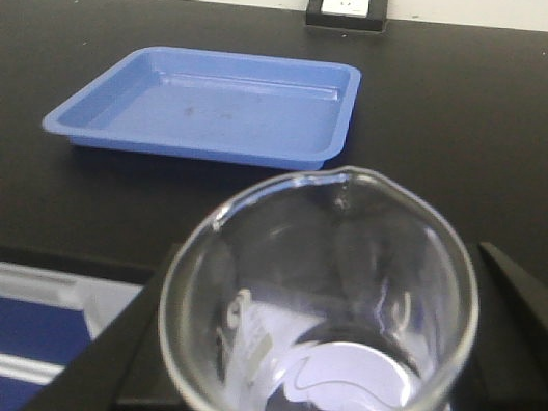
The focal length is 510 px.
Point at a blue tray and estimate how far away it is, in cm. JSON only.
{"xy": [213, 105], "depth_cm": 66.8}
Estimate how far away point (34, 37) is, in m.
0.855
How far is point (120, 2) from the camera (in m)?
1.044
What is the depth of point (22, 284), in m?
0.511
